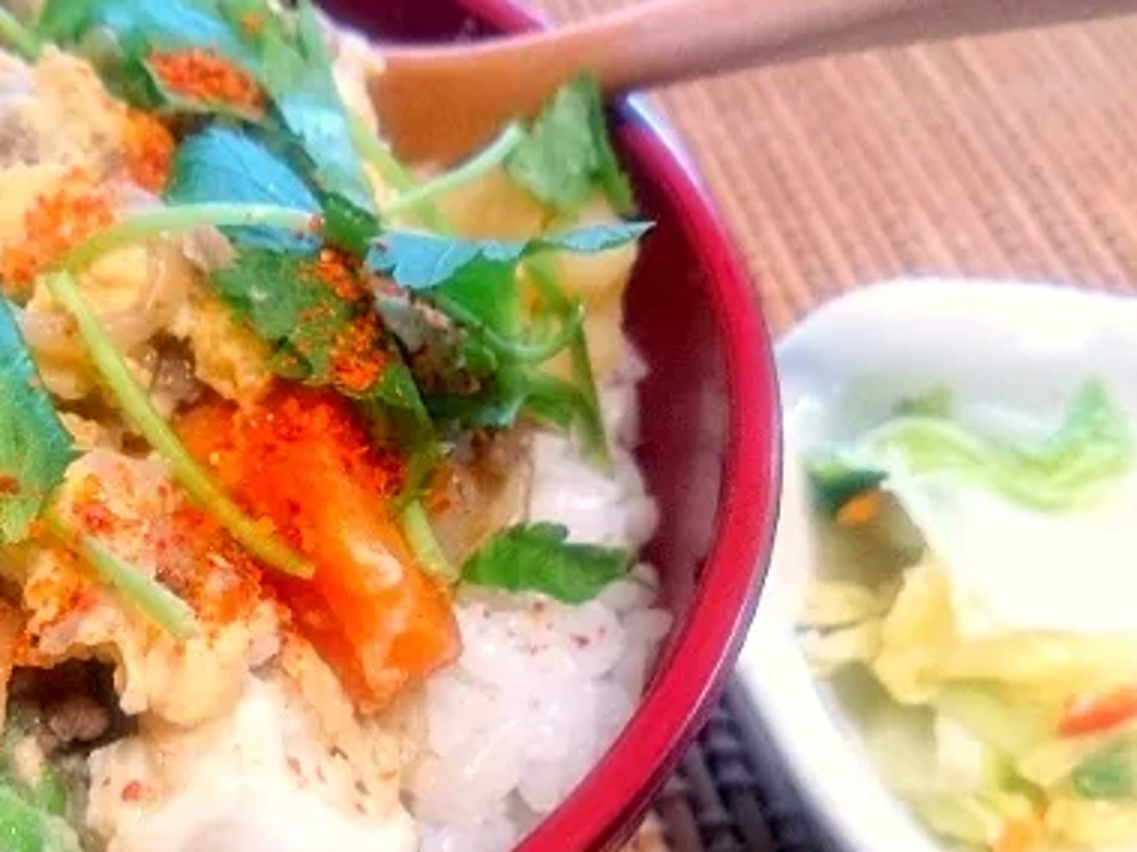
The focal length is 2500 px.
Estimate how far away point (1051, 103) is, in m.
0.334
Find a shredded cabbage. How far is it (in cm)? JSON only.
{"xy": [1048, 697], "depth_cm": 28.4}
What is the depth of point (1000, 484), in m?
0.298
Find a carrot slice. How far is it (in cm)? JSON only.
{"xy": [334, 535], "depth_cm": 24.4}
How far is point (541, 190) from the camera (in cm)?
28.3
